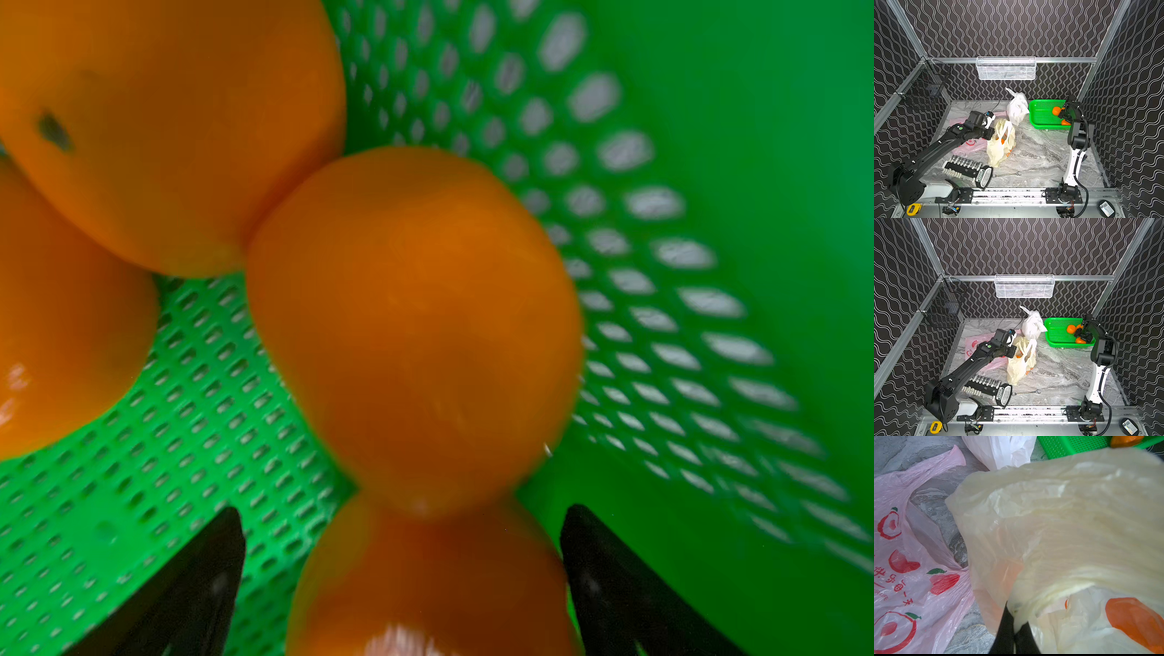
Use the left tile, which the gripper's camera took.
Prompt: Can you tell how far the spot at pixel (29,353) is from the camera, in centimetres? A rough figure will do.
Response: ~8 cm

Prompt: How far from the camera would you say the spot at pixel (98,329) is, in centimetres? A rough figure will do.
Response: ~9 cm

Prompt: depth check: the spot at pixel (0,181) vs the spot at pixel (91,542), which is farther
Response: The spot at pixel (91,542)

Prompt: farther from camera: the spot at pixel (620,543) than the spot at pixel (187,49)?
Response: Yes

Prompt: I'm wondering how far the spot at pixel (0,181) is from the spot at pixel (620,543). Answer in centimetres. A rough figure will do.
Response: ~16 cm

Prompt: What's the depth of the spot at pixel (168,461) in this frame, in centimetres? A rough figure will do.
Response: ~13 cm

